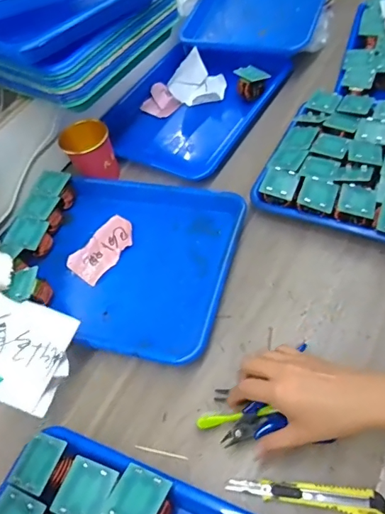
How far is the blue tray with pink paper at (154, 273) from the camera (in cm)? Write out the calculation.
Opposite edges: (32, 263), (216, 317)
True size: about 25.3 cm
Size in pixels = sqrt((216 - 32)^2 + (317 - 263)^2) = 192 px
Focal length: about 420 px
Depth = focal length * true size / size in pixels = 420 * 25.3 / 192 = 55.3 cm
